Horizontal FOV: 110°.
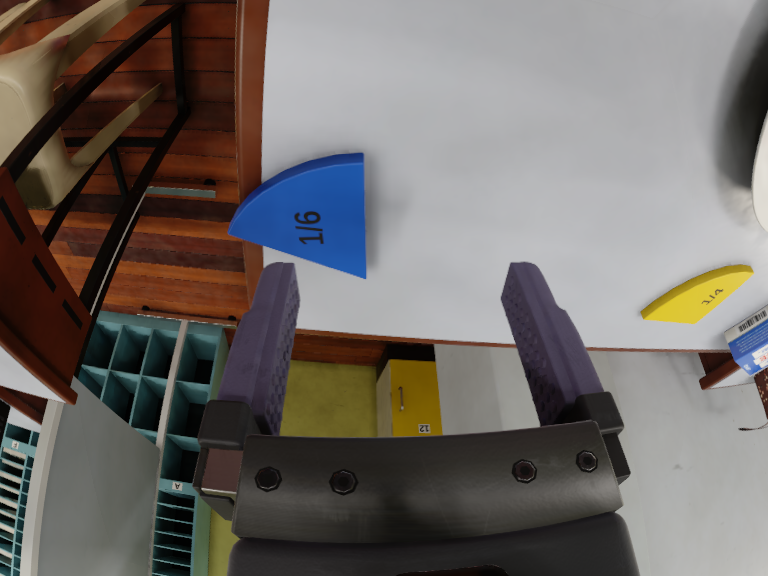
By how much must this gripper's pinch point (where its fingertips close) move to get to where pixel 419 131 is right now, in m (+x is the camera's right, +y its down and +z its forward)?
(0.007, -0.057, 0.013)

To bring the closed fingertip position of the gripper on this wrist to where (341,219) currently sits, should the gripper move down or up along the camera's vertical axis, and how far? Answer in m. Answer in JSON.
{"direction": "up", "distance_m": 0.027}

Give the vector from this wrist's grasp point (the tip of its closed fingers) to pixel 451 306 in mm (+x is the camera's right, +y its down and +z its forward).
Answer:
(35, 14, 115)

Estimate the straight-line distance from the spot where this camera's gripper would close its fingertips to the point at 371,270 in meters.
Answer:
0.084

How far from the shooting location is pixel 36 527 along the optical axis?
0.457m

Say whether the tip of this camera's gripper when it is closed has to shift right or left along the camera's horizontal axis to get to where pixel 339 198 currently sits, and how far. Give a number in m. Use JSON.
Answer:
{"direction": "left", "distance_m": 0.025}

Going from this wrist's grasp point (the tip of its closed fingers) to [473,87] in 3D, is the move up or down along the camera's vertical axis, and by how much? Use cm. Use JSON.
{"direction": "up", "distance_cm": 6.9}

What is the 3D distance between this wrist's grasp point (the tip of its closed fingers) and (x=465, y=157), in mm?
62

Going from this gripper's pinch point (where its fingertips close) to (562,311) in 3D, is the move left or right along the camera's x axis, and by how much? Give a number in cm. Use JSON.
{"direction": "right", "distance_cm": 4.5}

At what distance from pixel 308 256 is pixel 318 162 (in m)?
0.053

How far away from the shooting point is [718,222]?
181 mm

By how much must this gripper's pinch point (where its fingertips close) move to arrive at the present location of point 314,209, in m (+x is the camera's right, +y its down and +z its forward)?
(-0.036, -0.031, 0.035)

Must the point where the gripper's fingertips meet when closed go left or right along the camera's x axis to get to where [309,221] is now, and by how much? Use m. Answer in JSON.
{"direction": "left", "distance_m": 0.039}

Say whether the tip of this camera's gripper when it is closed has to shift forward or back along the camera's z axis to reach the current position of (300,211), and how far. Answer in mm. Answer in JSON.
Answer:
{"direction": "forward", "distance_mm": 35}

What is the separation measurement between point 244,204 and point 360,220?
0.051 meters

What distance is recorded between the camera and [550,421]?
9.2 centimetres

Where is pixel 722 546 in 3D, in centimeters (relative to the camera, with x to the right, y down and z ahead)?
(65.2, 49.8, 45.1)

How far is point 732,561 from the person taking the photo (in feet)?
1.415

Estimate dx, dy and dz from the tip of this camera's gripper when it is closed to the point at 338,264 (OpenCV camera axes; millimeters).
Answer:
(-29, -9, 65)

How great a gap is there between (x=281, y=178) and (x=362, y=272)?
0.222ft
